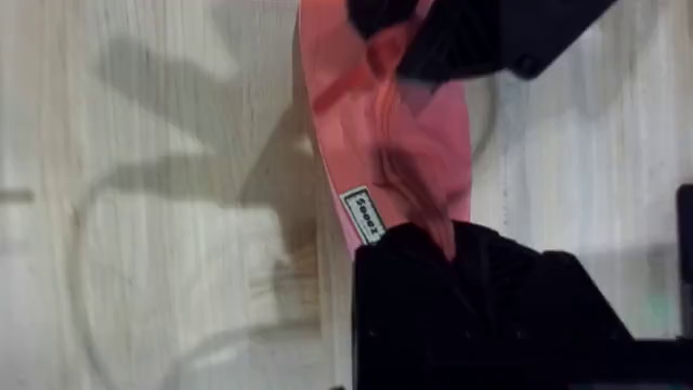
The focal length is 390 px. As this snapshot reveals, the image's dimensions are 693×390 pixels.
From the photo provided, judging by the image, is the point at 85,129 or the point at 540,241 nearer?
the point at 85,129

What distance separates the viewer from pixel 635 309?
1.005ft

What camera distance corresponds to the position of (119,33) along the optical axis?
0.24 metres

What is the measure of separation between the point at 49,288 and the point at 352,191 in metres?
0.19

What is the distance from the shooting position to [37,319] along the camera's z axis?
9.26 inches

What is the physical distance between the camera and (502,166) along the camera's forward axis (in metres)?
0.29

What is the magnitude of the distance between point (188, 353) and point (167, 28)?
0.20 meters

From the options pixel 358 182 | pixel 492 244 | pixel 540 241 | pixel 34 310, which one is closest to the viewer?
pixel 492 244

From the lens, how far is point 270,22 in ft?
0.84

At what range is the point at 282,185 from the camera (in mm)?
259

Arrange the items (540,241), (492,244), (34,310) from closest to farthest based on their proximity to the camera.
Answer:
(492,244)
(34,310)
(540,241)

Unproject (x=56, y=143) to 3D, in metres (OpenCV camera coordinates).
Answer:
(-0.171, -0.033, 0.236)

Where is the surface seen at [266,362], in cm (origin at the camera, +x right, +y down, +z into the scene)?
(-5.0, 10.7, 25.8)

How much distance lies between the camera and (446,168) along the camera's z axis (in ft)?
0.63

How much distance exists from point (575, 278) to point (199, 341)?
21.5cm

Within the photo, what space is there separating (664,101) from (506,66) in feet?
0.92

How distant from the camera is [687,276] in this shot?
0.31 m

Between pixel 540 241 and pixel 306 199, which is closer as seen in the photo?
pixel 306 199

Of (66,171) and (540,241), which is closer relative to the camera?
(66,171)

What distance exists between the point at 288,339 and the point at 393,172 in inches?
5.67

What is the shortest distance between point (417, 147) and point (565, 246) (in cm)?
18.5

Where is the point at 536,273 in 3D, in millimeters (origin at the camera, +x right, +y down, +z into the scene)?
(75, 29, 153)

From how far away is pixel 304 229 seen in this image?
10.33 inches
